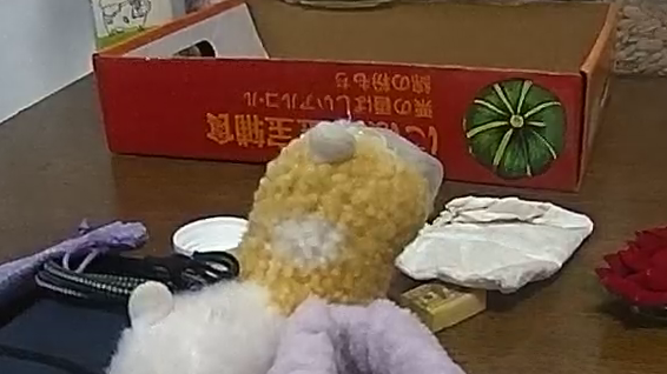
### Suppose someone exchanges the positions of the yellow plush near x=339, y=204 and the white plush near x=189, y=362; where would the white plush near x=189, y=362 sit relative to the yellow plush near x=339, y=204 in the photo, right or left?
right

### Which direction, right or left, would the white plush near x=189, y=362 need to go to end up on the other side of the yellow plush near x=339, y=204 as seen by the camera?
right

